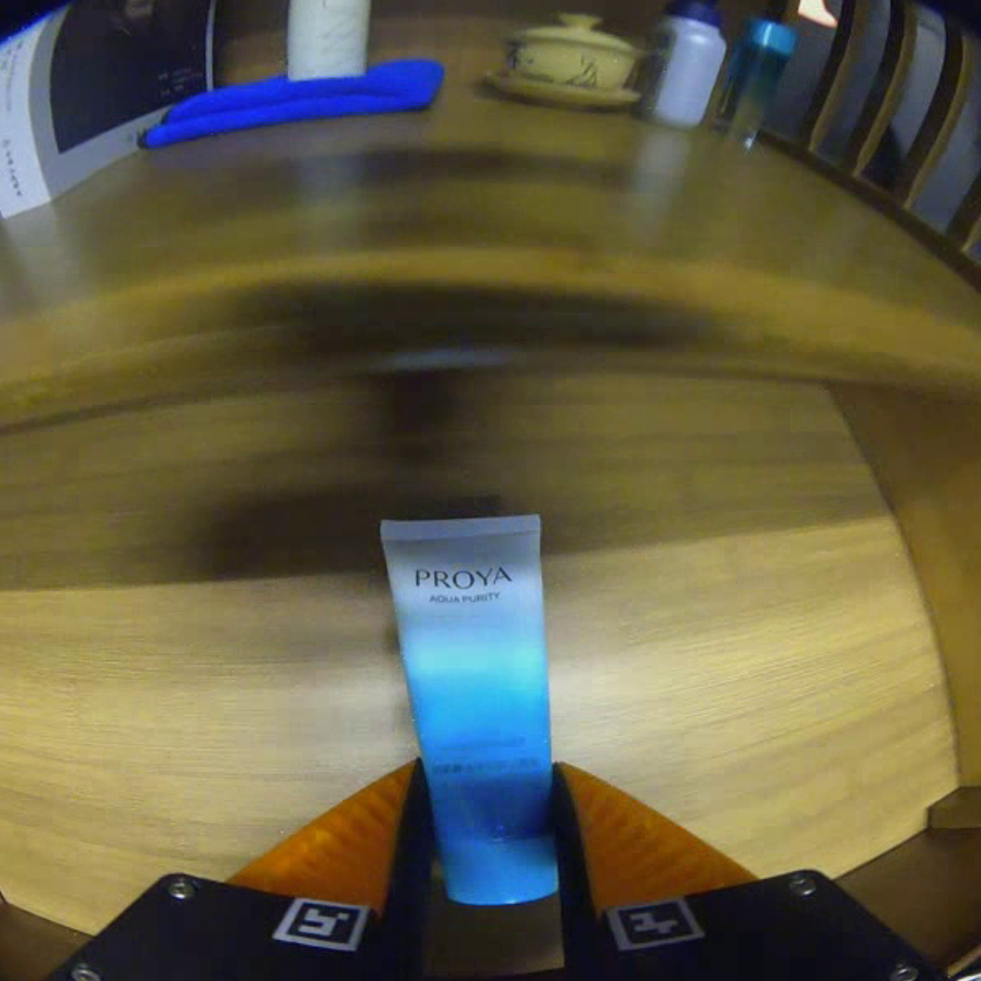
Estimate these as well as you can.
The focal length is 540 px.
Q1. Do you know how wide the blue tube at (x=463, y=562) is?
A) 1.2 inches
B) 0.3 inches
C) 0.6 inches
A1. A) 1.2 inches

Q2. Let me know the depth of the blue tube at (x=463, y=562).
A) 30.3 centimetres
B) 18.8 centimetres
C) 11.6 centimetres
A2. C) 11.6 centimetres

